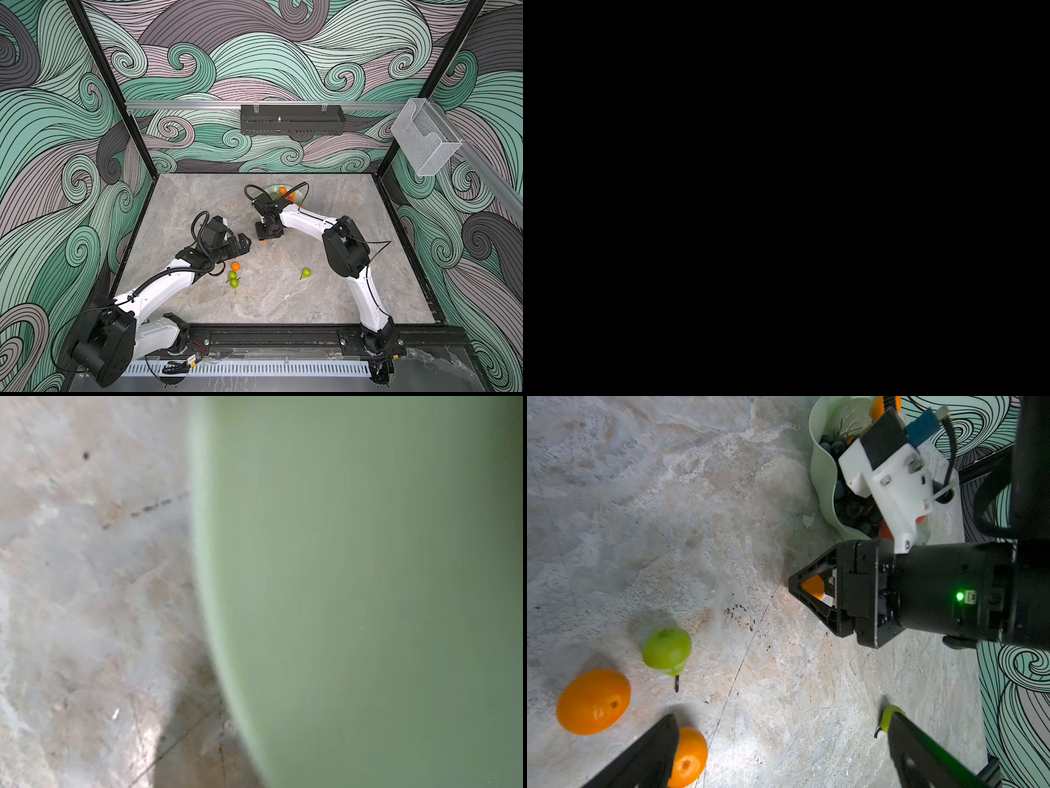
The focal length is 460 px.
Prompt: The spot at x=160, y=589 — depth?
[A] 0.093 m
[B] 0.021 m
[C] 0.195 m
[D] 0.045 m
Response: [A]

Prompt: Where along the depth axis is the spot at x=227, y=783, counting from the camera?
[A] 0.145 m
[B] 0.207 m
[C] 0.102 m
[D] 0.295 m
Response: [C]

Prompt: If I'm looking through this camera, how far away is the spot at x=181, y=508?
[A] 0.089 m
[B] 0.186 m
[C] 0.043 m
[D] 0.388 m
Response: [A]

